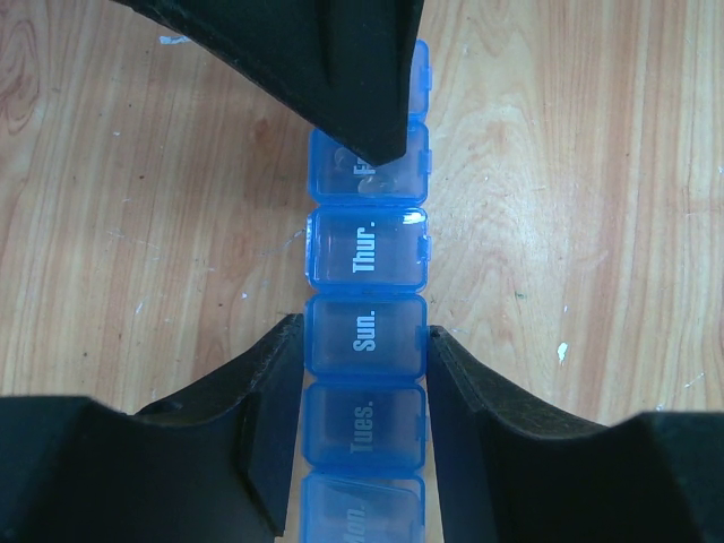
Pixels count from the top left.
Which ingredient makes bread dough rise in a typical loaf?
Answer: Yeast
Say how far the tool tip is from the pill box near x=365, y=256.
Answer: Approx. 3 cm
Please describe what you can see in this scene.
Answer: A row of translucent compartments labelled with days of the week lies on a wood-grain surface. Black gripper fingers reach in from the top and from both lower sides. The surface has a few small pale marks and specks on it.
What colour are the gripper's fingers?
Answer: Black
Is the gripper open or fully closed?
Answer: Open, with its fingers apart
